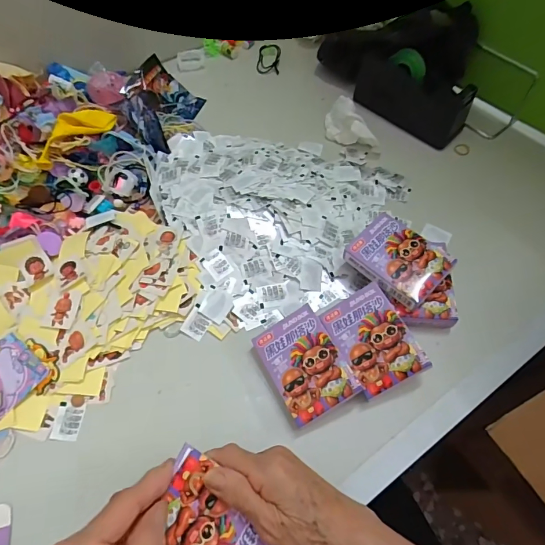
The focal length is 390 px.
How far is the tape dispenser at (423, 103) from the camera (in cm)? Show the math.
Edge pixels: (355, 87), (466, 120)
Real size ≈ 15.4 cm
Apparent size = √((466 - 355)² + (120 - 87)²) = 116 px
Distance from the camera = focal length × real size / apparent size = 390 × 15.4 / 116 = 51.8 cm
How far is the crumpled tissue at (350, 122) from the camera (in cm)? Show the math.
Edge pixels: (325, 136), (375, 137)
Real size ≈ 6.5 cm
Apparent size = √((375 - 325)² + (137 - 136)²) = 50 px
Distance from the camera = focal length × real size / apparent size = 390 × 6.5 / 50 = 50.7 cm
